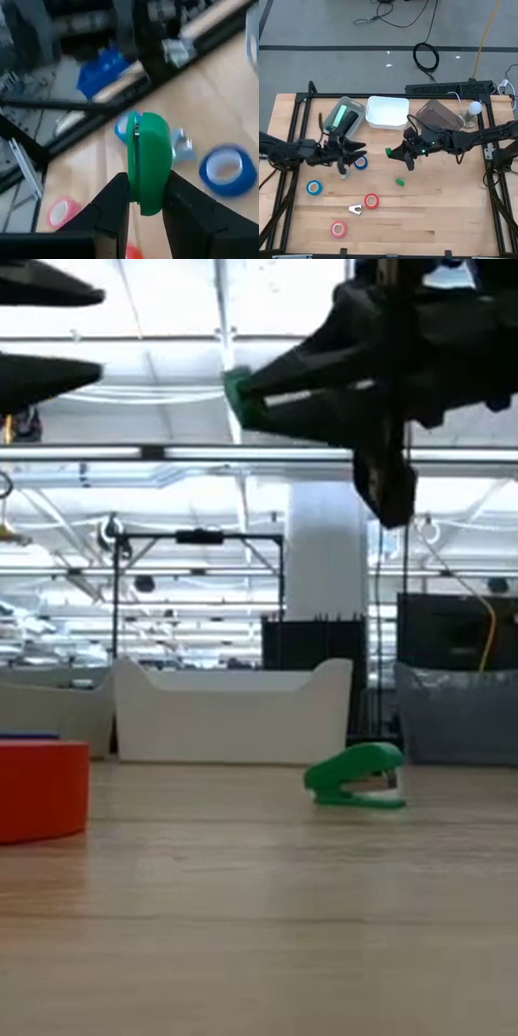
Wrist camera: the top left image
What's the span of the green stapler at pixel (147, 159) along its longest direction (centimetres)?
I'd say 4.2 cm.
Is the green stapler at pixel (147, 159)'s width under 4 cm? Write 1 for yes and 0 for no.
1
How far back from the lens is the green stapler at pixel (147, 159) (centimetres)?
Somewhere near 9.1 cm.
